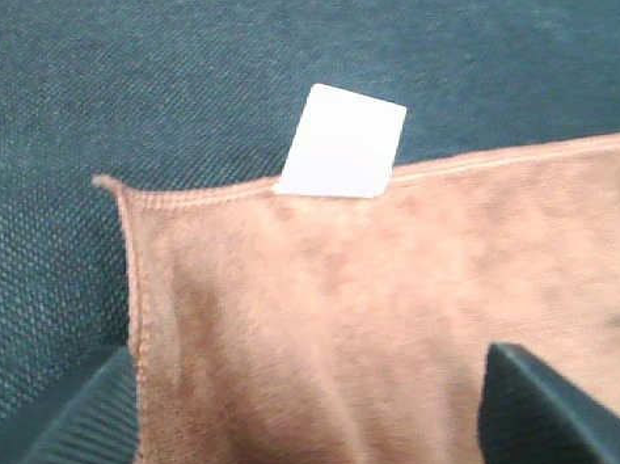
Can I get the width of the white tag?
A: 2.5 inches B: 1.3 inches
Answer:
B
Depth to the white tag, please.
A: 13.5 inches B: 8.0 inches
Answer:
B
